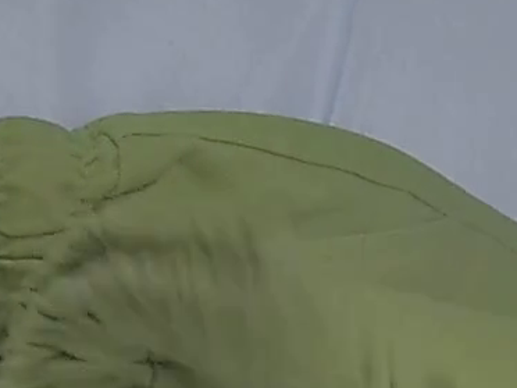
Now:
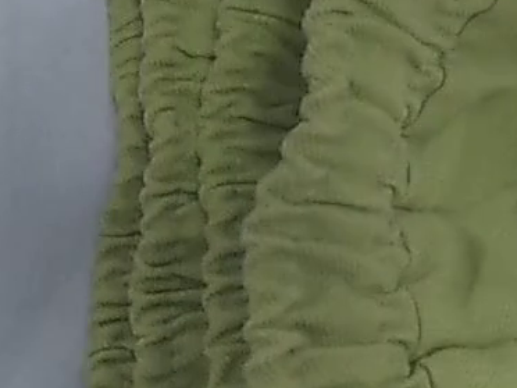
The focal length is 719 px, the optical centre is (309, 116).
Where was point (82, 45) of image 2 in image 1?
out of view
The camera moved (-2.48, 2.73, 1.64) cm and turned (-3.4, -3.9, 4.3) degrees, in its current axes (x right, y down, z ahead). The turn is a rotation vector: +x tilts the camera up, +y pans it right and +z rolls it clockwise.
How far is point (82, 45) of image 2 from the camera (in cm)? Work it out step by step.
Match in image 1: out of view, so can't triangulate
Estimated depth ≈ 11.6 cm
